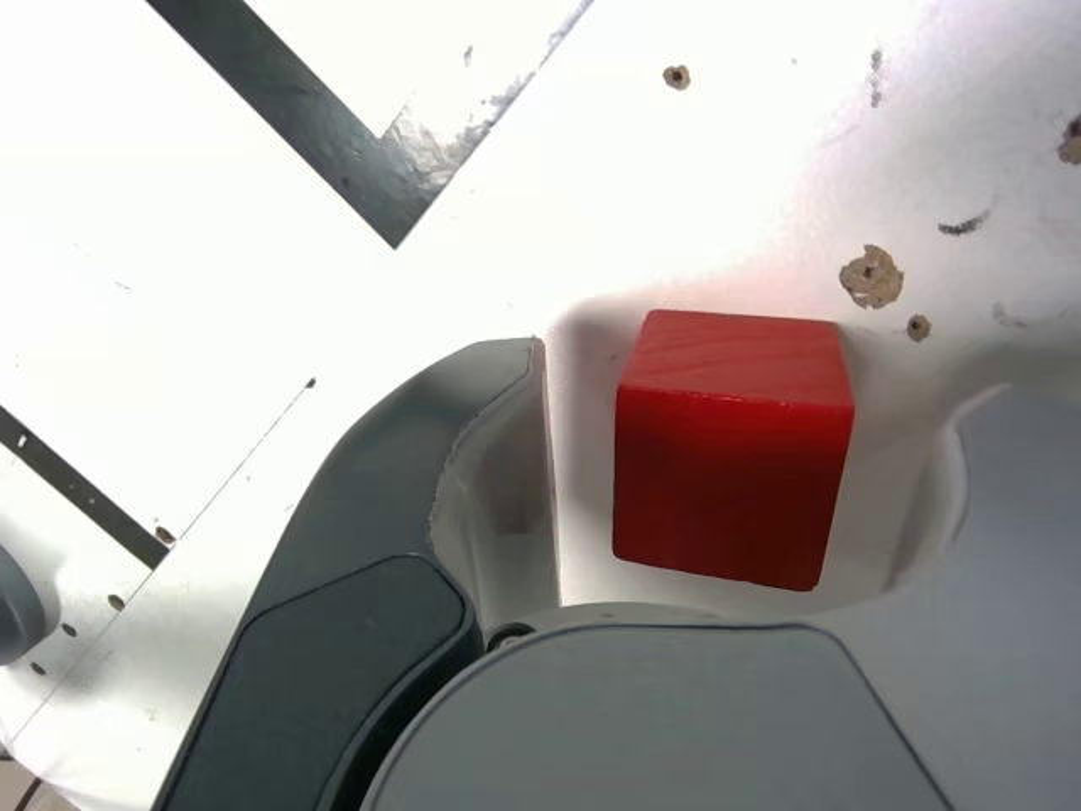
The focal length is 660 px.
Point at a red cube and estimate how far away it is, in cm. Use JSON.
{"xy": [732, 446], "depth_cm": 11.5}
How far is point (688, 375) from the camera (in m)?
0.118
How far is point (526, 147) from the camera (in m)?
0.142
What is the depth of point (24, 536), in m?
0.283
